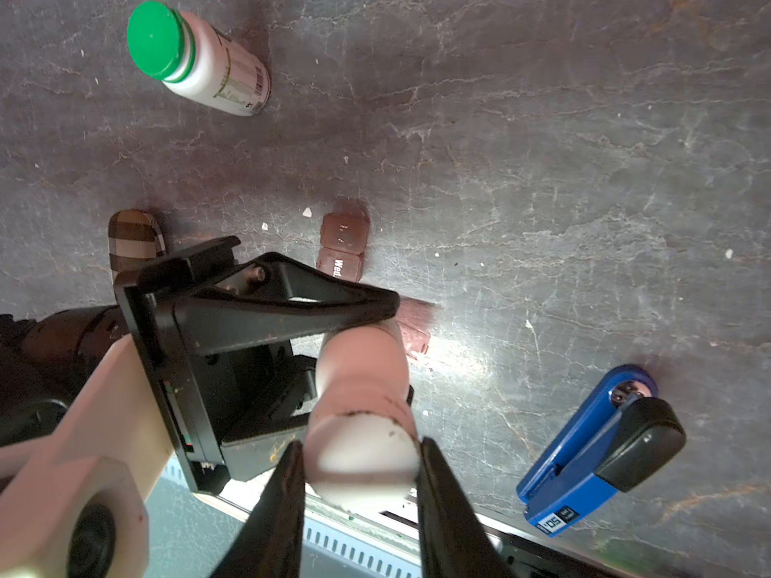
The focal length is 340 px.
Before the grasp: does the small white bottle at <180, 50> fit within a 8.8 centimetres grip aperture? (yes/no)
yes

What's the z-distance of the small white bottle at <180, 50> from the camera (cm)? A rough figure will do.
About 21 centimetres.

